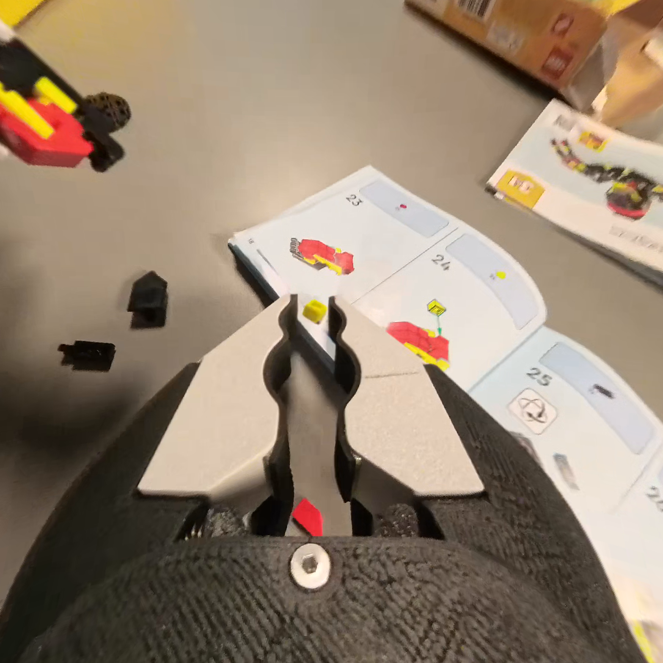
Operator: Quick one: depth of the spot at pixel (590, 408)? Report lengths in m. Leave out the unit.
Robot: 0.158
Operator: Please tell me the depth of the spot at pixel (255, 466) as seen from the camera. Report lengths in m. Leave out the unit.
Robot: 0.068
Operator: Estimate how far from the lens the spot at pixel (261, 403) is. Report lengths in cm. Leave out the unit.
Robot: 8.3
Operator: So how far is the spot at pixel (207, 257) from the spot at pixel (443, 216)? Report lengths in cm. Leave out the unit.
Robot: 12.7
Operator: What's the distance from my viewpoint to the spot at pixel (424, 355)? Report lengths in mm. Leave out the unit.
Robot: 148
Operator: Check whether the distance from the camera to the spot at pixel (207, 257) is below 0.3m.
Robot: yes
